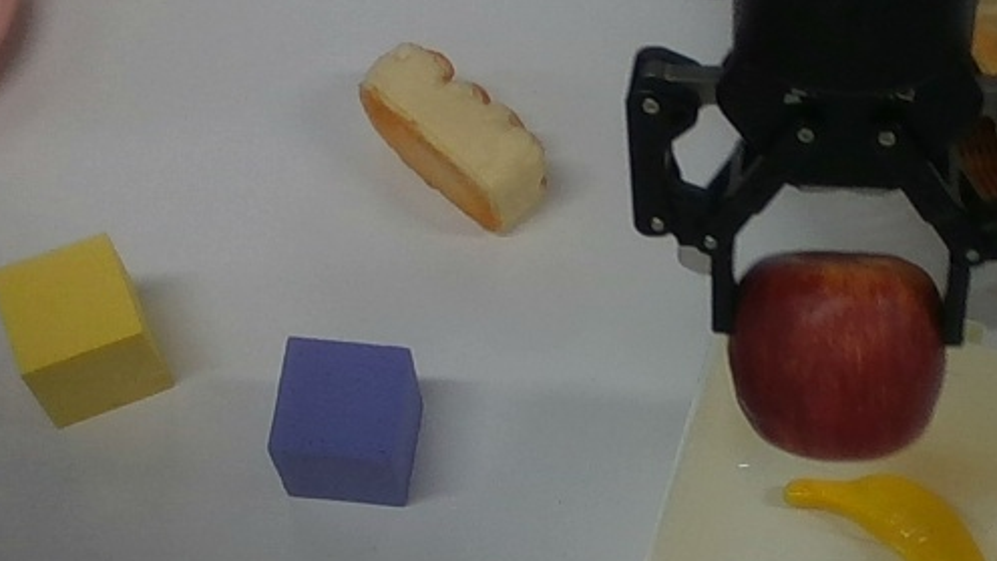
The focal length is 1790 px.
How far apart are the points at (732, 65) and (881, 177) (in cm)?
6.2
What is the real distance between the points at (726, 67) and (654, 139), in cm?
3.2
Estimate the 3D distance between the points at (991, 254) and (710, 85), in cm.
11.0
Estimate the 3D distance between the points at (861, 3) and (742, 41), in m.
0.048
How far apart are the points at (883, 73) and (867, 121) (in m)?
0.042
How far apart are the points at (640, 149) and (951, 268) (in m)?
0.116
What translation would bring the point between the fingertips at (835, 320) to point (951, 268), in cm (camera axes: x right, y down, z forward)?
3.7, -1.6, -2.6
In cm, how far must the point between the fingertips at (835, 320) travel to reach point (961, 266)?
5.5
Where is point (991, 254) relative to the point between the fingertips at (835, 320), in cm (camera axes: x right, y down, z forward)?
4.7, -2.0, -4.3
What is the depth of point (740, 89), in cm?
56.1
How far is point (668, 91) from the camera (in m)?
0.566
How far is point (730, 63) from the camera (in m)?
0.561
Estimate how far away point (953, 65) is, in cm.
53.3
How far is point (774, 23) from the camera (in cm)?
52.3
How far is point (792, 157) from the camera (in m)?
0.567
